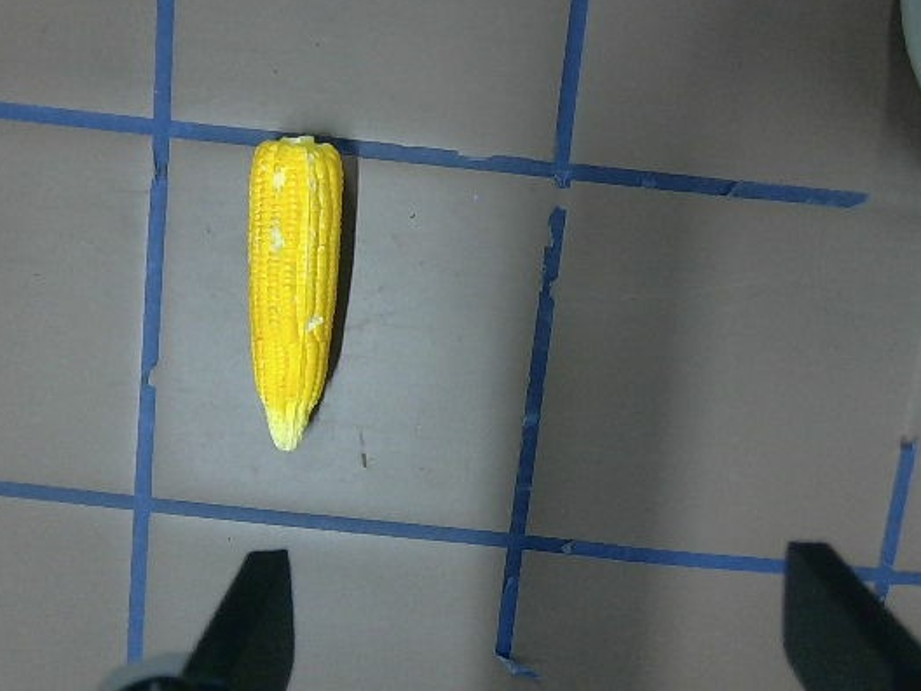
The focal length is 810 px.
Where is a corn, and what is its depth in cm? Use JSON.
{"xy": [295, 171], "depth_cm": 44.3}
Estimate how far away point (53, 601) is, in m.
0.53
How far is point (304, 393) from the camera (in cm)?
47.9
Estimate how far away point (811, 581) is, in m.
0.13
